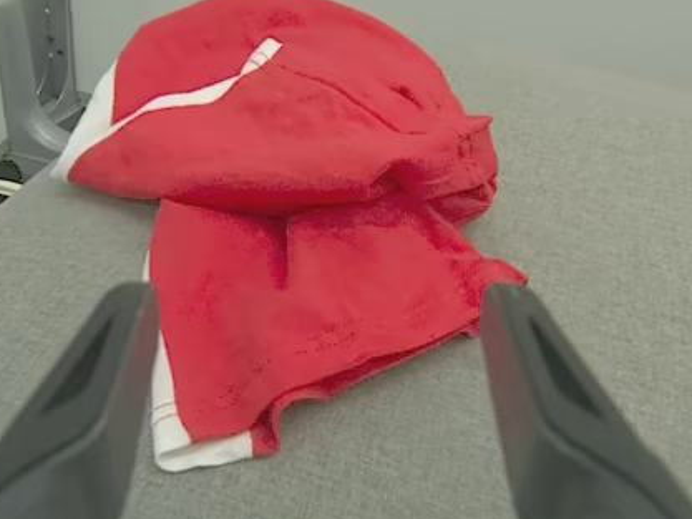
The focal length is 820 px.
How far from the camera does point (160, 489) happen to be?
239 mm

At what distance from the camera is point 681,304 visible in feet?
1.07

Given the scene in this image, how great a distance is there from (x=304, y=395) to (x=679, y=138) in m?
0.30

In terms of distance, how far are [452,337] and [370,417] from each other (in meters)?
0.04

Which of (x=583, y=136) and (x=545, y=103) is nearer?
(x=583, y=136)

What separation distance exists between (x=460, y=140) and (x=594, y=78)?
0.859 ft

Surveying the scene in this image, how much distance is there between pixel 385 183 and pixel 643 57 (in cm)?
60.9

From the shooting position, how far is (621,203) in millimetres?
382

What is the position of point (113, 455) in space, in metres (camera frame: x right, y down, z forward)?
(-0.024, 0.021, 0.083)

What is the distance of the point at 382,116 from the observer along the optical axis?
333 mm

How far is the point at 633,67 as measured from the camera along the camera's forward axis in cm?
81.9

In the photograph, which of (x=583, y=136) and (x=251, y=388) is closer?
(x=251, y=388)

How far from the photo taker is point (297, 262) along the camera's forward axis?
0.935 ft

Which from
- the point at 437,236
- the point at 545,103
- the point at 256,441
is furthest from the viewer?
the point at 545,103

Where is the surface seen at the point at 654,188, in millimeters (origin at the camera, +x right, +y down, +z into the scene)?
(147, -34, 397)

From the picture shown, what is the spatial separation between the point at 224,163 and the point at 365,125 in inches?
2.37

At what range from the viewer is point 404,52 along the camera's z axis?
40.8 cm

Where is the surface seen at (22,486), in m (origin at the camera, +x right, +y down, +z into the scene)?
(-0.030, 0.021, 0.072)

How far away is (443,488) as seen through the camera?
25.0 centimetres

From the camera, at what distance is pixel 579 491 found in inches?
3.04

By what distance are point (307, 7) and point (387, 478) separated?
279 millimetres

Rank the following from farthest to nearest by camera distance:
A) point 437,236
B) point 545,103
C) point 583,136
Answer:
point 545,103 > point 583,136 > point 437,236
